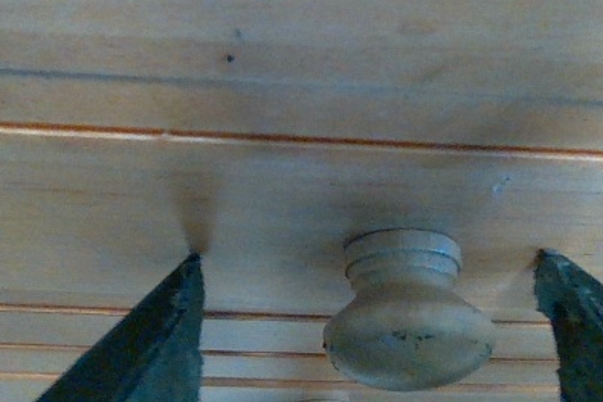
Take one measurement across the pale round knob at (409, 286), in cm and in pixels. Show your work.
Actual span ~ 2.5 cm
Opposite edges: (409, 228), (409, 390)
Span in pixels = 390 - 228 = 162 px
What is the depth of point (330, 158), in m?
0.074
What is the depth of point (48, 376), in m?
0.171
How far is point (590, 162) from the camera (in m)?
0.075
